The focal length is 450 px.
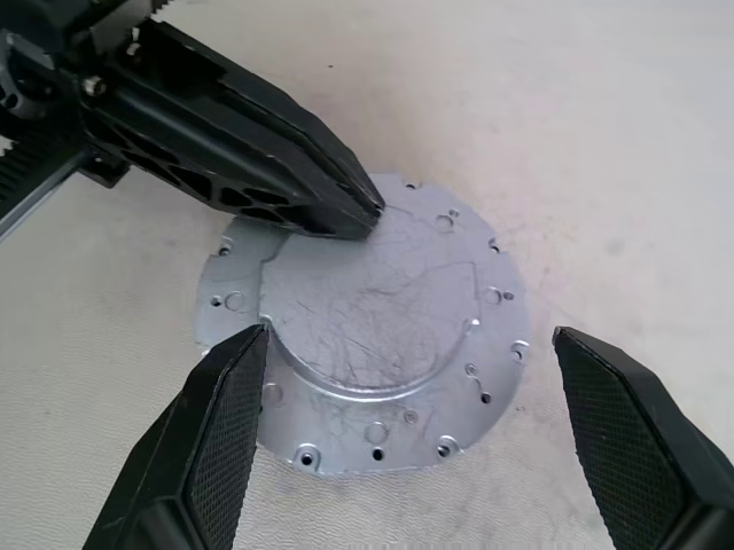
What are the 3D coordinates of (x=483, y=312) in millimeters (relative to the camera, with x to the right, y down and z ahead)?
(33, 11, 122)

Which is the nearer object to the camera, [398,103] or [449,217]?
[449,217]

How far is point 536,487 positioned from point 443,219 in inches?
3.61

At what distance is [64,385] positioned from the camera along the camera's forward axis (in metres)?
0.141

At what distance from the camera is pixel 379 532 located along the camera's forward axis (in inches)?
5.24

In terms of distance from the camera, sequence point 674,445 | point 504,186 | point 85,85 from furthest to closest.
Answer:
point 504,186, point 85,85, point 674,445

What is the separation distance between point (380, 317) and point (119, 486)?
0.069m

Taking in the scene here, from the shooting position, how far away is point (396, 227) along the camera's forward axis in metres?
0.132

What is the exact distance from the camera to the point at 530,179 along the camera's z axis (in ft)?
0.679

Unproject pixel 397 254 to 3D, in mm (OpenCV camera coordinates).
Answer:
(10, -5, 127)

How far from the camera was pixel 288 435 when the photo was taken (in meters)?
0.108

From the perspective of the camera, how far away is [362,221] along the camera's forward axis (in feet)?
0.392

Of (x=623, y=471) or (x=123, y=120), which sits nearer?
(x=623, y=471)

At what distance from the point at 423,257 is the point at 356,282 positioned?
21 millimetres

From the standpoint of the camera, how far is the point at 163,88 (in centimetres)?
10.1

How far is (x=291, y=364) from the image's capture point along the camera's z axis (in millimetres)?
113

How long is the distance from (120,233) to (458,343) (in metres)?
0.129
